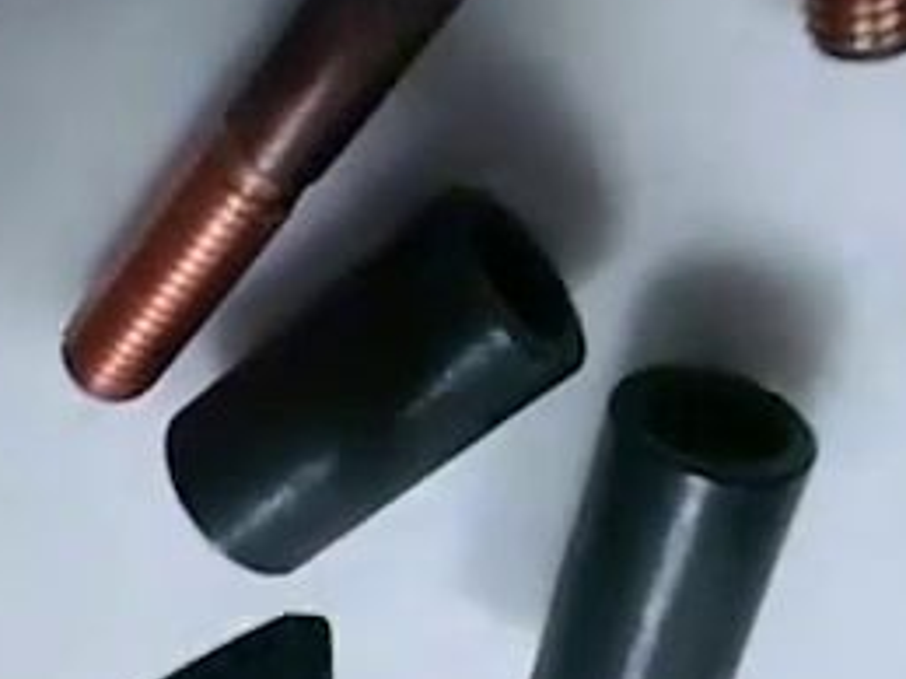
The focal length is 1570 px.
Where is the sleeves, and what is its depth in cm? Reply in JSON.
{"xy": [379, 383], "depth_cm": 12.7}
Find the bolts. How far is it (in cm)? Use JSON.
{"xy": [369, 19], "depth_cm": 11.6}
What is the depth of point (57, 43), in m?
0.131
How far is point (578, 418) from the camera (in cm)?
14.2
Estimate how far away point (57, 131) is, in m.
0.135
